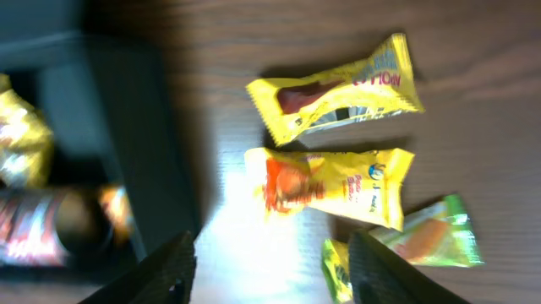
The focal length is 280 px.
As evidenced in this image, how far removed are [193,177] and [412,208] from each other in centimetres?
19.2

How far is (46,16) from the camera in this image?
151mm

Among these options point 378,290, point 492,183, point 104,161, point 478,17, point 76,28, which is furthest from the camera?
point 104,161

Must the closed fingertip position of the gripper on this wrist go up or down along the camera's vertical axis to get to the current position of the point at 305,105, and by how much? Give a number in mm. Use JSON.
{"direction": "up", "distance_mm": 65}

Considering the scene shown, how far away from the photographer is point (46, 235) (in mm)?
212

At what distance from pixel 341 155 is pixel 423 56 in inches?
3.55

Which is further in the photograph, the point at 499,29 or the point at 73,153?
the point at 73,153

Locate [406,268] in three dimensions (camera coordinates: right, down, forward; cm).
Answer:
(3.4, 2.9, 6.6)

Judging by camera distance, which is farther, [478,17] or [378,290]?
[478,17]

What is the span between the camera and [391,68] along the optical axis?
7.05 inches

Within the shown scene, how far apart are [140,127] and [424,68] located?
206 millimetres

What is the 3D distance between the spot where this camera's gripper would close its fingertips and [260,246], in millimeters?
180

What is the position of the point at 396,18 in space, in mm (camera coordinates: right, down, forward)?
(88, -91, 186)

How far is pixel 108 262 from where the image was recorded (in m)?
0.25

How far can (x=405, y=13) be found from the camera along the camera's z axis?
0.605ft

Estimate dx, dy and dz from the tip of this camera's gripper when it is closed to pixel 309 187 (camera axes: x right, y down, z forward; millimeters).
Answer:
(32, -7, 114)

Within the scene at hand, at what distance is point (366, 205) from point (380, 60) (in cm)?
10.4

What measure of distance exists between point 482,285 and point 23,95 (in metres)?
0.45

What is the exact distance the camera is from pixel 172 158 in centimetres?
23.3

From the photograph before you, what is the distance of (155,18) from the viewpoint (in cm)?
21.7

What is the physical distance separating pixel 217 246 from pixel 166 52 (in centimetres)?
18.6

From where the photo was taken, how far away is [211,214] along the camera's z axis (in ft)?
0.87

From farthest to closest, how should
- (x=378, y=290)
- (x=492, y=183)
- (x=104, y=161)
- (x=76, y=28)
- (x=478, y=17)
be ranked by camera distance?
(x=104, y=161) > (x=492, y=183) > (x=478, y=17) > (x=76, y=28) > (x=378, y=290)

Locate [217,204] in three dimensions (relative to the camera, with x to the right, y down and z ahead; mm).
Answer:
(-47, 51, 259)

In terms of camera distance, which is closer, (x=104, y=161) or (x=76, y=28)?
(x=76, y=28)

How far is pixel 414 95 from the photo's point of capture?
0.630ft

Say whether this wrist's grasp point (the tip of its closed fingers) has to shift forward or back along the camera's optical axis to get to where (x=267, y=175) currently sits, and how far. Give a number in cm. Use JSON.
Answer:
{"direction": "forward", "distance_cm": 11.7}
